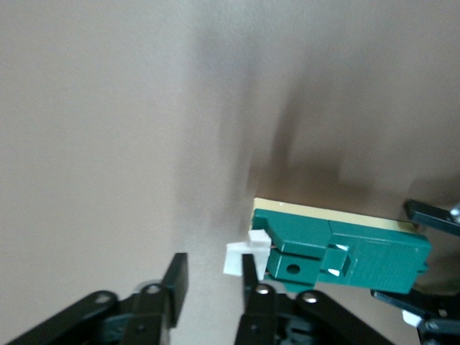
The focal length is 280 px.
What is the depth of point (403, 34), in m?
0.159
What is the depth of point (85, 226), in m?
0.233
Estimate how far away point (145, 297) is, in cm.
11.6
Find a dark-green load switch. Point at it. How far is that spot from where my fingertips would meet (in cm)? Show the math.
Where the fingertips would meet: at (213, 274), depth ≈ 16.4 cm
Dark-green load switch: at (326, 246), depth ≈ 16.9 cm
Ahead = object depth - fingertip depth = 16.9 - 16.4 = 0.5 cm
Right of the fingertips ≈ 6.9 cm
Down from the fingertips ≈ -1.5 cm
Distance = √(ahead² + right² + down²) = √(0.5² + 6.9² + (-1.5)²) = 7.1 cm
